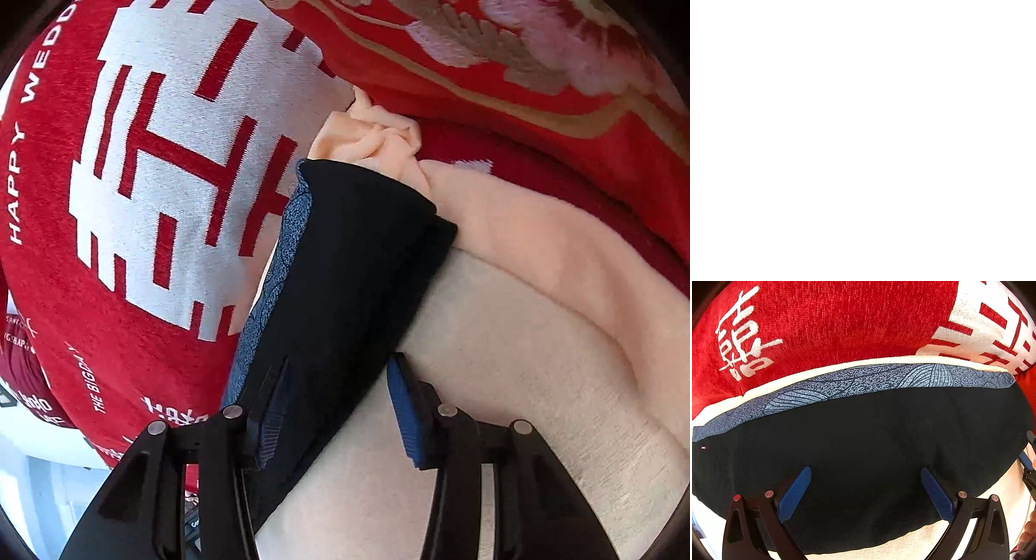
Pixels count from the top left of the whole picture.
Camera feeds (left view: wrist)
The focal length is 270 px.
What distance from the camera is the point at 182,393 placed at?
1.145 ft

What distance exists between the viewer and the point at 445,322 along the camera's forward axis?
0.381 feet

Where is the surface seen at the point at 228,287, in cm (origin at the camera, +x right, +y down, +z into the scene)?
(-12.4, -0.6, 28.1)

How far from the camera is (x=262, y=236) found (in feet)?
0.866

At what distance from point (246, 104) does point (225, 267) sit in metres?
0.168

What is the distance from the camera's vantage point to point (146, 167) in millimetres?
179

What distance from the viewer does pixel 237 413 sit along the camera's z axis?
0.251ft

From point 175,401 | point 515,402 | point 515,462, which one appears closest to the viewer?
point 515,462

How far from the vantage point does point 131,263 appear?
22.5 cm

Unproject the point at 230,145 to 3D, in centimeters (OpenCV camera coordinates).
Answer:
(-9.7, -13.3, 19.7)

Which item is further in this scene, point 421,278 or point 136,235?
point 136,235

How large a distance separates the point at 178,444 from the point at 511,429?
0.108 metres

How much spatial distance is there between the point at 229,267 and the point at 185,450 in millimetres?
229

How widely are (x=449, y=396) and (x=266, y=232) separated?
9.02 inches

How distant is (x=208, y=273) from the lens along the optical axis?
0.261 metres

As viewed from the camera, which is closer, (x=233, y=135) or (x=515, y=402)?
(x=515, y=402)

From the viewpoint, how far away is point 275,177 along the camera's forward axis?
0.763 feet
